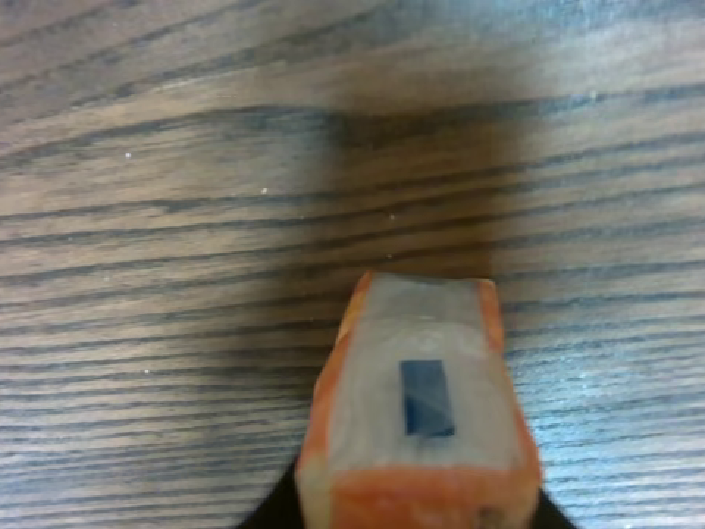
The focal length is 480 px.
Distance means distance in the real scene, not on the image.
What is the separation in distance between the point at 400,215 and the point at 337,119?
2.0 cm

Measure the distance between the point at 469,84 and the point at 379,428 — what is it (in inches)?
2.16

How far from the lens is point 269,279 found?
0.094 m

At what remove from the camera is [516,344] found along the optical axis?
90 mm

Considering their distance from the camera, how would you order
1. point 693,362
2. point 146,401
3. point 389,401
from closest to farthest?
1. point 389,401
2. point 693,362
3. point 146,401

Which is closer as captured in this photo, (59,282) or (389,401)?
(389,401)

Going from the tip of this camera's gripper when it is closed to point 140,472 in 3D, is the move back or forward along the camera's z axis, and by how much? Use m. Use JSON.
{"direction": "forward", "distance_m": 0.021}

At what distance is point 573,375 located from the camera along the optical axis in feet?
0.294

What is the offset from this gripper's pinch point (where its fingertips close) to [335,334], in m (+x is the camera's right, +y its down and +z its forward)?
(-0.011, -0.020, 0.001)

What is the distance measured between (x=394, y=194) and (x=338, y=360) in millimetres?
31

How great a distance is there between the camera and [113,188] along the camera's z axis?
9.3 centimetres

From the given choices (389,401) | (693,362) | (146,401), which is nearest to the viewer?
(389,401)

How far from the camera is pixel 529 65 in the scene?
74 mm

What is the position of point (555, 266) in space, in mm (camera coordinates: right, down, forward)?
(37, 0, 83)

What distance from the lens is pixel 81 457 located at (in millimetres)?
117

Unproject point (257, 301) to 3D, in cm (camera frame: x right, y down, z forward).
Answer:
(-1.8, 0.7, 9.6)

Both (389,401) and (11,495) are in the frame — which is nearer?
(389,401)

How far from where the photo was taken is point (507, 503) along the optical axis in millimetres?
56

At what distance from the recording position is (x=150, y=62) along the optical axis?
0.085 m

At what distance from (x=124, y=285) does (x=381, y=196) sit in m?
0.055

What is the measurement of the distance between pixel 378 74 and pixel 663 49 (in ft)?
0.147

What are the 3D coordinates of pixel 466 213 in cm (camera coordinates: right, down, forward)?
(2.0, -0.9, 8.3)

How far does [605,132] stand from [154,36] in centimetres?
7.7

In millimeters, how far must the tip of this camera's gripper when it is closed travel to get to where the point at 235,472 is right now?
40

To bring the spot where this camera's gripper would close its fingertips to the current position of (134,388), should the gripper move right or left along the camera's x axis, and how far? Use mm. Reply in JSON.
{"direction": "left", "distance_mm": 55}

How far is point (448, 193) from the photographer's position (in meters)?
0.083

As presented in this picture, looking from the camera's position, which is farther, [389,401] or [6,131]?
[6,131]
